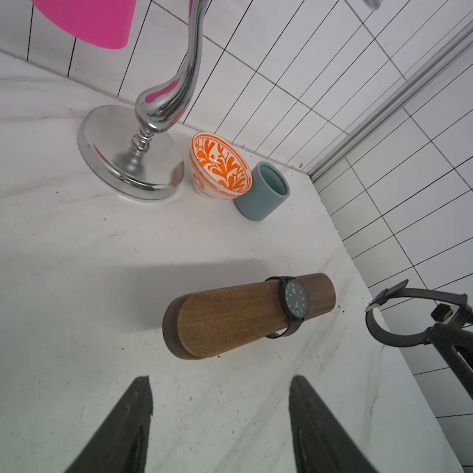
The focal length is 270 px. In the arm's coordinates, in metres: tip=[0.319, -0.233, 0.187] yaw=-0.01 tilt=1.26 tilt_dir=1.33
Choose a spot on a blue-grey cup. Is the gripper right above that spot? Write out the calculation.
Blue-grey cup: at (269, 192)
Spot straight below the gripper: (83, 439)
Error right in the picture ~ 0.172 m
Error up in the picture ~ 0.309 m
Picture right, in the arm's axes = (cos(yaw), sin(yaw)) = (cos(-0.01), sin(-0.01)) = (1.000, -0.010)
Picture up, in the arm's axes = (-sin(yaw), cos(yaw)) = (0.010, 1.000)
Move = error right * picture right + error up * picture up = 0.172 * (1.000, -0.010) + 0.309 * (0.010, 1.000) = (0.175, 0.307) m
Goal = tip + move = (0.319, -0.233) + (0.175, 0.307) = (0.494, 0.074) m
Length of the move = sqrt(0.175**2 + 0.307**2) = 0.353 m
Lined up (within 0.02 m)? 0.353 >= 0.02, so no
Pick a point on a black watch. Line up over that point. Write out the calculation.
Black watch: at (292, 293)
Spot straight below the gripper: (83, 439)
Error right in the picture ~ 0.160 m
Error up in the picture ~ 0.127 m
Picture right, in the arm's axes = (cos(yaw), sin(yaw)) = (cos(-0.01), sin(-0.01)) = (1.000, -0.010)
Picture up, in the arm's axes = (-sin(yaw), cos(yaw)) = (0.010, 1.000)
Move = error right * picture right + error up * picture up = 0.160 * (1.000, -0.010) + 0.127 * (0.010, 1.000) = (0.161, 0.125) m
Goal = tip + move = (0.319, -0.233) + (0.161, 0.125) = (0.480, -0.108) m
Length of the move = sqrt(0.161**2 + 0.125**2) = 0.204 m
Lined up to begin with (within 0.02 m)? 0.204 >= 0.02, so no
